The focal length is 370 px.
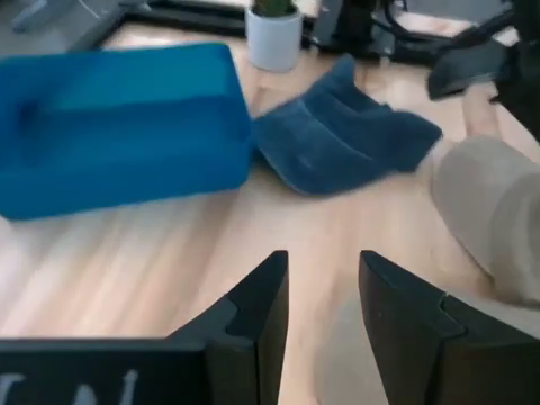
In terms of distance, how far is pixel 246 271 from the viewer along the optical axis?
32.6 centimetres

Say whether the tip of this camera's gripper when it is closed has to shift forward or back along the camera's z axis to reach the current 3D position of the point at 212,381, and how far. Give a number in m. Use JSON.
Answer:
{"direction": "back", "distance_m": 0.069}

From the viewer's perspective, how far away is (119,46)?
1.830 ft

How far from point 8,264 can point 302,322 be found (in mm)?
260

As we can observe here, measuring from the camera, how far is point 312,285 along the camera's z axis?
31.8 centimetres

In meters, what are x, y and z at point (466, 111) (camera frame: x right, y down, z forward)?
(0.267, -0.123, 0.478)

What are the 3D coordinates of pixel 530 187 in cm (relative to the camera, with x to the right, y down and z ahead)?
(24.2, -1.4, 32.2)

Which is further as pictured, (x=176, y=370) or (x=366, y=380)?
(x=366, y=380)

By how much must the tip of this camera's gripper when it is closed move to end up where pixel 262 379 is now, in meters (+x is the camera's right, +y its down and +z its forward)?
(-0.018, 0.012, -0.042)

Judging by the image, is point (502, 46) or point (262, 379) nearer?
point (262, 379)

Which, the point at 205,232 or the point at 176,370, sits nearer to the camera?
the point at 176,370

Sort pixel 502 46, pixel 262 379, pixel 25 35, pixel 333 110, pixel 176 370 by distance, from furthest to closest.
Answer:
pixel 25 35
pixel 333 110
pixel 502 46
pixel 262 379
pixel 176 370

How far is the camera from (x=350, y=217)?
14.35 inches

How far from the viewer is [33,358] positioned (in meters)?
0.036

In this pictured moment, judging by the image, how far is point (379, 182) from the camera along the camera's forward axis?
15.51 inches

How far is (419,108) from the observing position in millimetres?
479

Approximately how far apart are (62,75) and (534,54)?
0.453m

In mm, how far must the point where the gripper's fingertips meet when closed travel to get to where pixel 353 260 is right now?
236

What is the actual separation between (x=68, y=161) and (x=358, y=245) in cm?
32.1

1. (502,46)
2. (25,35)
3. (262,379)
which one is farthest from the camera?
(25,35)

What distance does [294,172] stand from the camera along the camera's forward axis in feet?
1.211

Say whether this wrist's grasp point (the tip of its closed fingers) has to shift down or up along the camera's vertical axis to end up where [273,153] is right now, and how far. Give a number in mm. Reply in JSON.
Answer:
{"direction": "up", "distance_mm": 70}

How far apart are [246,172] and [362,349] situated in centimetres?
20.0

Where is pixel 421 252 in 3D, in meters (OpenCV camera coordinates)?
(0.145, 0.048, 0.339)

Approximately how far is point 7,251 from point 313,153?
29.8cm

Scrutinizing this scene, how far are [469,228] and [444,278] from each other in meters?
0.060

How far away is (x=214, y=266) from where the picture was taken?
12.99 inches
